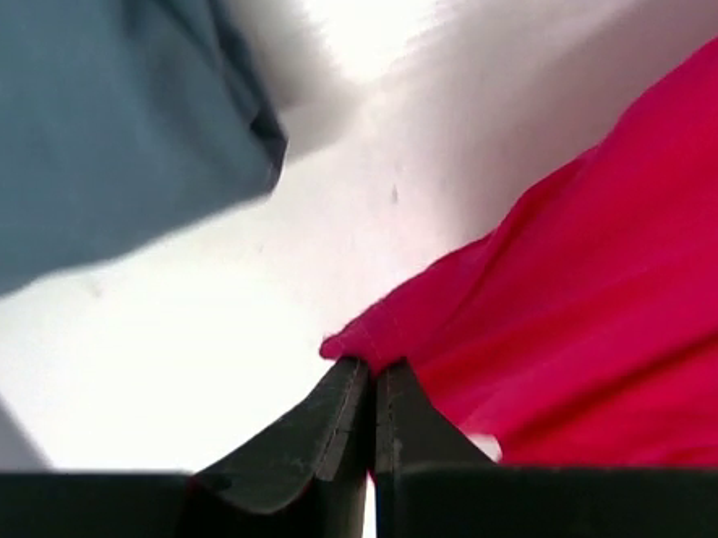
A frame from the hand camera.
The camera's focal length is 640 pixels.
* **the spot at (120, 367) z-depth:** 34.5 centimetres
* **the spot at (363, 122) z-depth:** 26.0 centimetres
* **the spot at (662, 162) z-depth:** 21.1 centimetres
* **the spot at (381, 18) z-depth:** 24.1 centimetres
